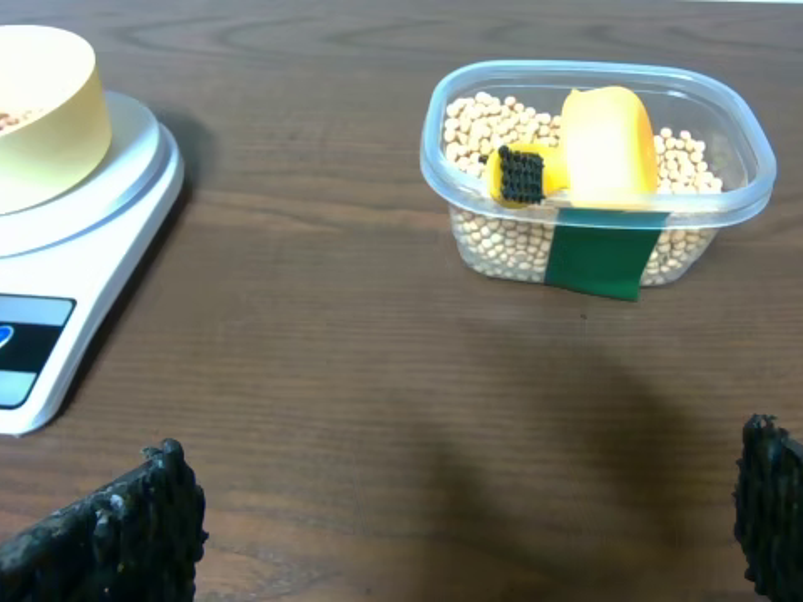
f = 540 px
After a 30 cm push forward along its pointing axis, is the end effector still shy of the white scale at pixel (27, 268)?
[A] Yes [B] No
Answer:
[B] No
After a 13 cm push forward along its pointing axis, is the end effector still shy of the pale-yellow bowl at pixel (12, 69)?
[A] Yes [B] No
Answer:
[A] Yes
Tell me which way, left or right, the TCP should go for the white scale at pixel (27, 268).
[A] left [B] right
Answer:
[A] left
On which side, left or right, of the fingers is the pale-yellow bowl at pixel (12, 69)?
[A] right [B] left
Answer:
[B] left
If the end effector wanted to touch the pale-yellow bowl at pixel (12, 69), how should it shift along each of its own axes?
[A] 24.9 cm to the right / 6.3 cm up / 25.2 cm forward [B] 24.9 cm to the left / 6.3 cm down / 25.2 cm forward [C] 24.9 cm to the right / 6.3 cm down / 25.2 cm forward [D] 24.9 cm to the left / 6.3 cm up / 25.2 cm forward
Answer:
[D] 24.9 cm to the left / 6.3 cm up / 25.2 cm forward
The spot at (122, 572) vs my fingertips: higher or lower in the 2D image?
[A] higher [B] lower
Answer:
[B] lower
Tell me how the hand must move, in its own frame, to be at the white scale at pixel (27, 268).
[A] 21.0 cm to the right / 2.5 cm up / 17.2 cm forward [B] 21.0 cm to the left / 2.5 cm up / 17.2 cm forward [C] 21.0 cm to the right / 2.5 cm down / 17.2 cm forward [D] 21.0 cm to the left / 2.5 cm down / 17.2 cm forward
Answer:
[D] 21.0 cm to the left / 2.5 cm down / 17.2 cm forward
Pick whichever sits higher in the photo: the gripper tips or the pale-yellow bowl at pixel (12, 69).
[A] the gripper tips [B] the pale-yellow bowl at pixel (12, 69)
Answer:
[B] the pale-yellow bowl at pixel (12, 69)
